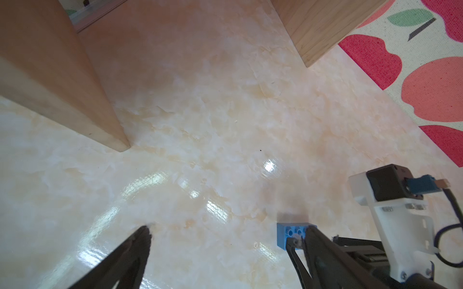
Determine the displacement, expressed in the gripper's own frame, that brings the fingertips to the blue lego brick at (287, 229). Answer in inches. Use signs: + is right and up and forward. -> (3.3, -5.0, 3.7)
